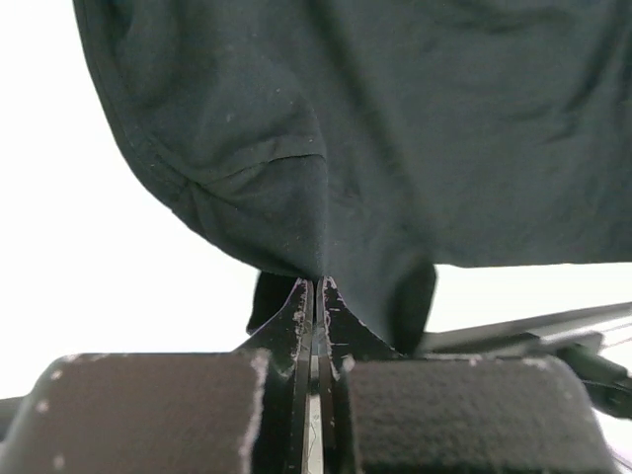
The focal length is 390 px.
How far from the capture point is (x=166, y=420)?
1.22 inches

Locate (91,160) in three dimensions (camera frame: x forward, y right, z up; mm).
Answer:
(180, -108, 38)

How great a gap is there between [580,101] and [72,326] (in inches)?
16.31

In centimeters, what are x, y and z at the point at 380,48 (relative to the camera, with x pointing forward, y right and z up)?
(23.8, 3.8, 11.9)

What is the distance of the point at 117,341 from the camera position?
0.684 feet

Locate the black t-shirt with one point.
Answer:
[416, 129]

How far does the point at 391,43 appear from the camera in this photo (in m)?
0.24

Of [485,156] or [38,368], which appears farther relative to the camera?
[485,156]

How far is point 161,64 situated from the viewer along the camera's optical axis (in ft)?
0.56

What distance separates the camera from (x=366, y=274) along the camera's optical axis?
0.908 ft

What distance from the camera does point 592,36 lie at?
32.0cm

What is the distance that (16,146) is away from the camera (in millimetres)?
165

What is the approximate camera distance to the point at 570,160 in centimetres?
34.5

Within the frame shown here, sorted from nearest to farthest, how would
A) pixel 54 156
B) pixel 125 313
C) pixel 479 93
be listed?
pixel 54 156
pixel 125 313
pixel 479 93

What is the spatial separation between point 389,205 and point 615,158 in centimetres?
25.8

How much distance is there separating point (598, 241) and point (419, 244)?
231mm

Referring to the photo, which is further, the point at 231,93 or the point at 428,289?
the point at 428,289

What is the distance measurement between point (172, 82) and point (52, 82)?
0.05m
